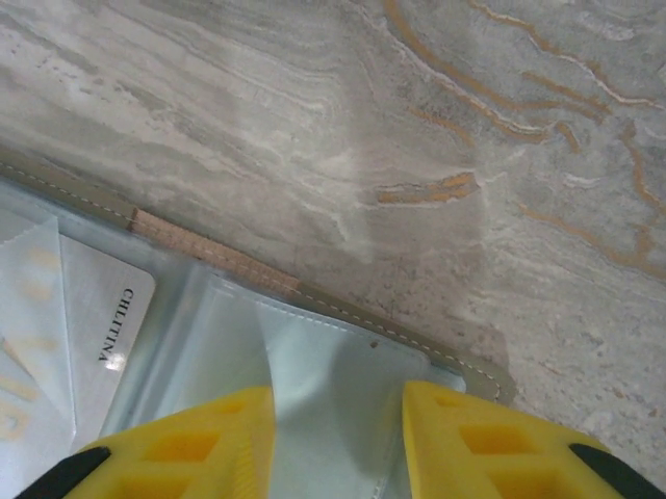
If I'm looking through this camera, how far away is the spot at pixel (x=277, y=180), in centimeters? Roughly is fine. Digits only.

10

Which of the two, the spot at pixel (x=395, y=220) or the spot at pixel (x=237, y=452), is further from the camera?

spot at pixel (x=395, y=220)

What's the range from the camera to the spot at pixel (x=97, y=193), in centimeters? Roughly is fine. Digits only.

10

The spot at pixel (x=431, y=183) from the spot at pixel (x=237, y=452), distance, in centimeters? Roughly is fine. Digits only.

7

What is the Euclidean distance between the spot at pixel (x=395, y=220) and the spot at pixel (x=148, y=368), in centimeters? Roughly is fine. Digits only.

7

